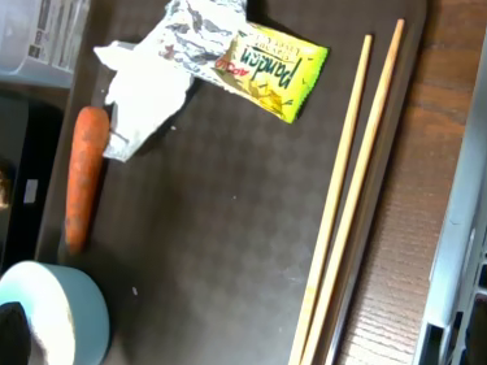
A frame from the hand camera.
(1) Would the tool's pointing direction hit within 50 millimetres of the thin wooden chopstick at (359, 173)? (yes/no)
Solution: No
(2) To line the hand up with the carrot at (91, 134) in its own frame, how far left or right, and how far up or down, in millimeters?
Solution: left 143 / down 43
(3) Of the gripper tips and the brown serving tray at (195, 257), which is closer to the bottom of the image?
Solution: The gripper tips
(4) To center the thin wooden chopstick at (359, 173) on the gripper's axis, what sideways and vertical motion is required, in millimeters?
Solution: right 66 / down 34
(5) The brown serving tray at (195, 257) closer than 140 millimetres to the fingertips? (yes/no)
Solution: No
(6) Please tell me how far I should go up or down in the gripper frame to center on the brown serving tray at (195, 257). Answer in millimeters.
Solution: down 119
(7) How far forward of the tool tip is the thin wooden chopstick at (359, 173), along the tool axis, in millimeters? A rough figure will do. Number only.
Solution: 173
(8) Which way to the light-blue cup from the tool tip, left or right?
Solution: left
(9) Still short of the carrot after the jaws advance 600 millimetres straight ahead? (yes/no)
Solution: No
